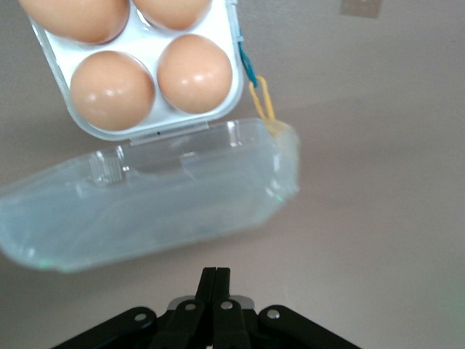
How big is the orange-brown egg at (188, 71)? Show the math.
Real size: about 4.1 cm
Opposite edges: (161, 57), (228, 91)
Apparent size = sqrt((228 - 161)^2 + (91 - 57)^2) = 75 px
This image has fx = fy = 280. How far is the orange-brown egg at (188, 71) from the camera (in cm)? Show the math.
Depth = focal length * real size / apparent size = 280 * 4.1 / 75 = 15.3 cm
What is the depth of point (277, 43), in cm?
19.8
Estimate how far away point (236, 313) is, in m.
0.113
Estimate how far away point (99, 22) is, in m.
0.133
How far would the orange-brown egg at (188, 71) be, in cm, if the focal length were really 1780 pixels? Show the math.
Depth = focal length * real size / apparent size = 1780 * 4.1 / 75 = 97.3 cm
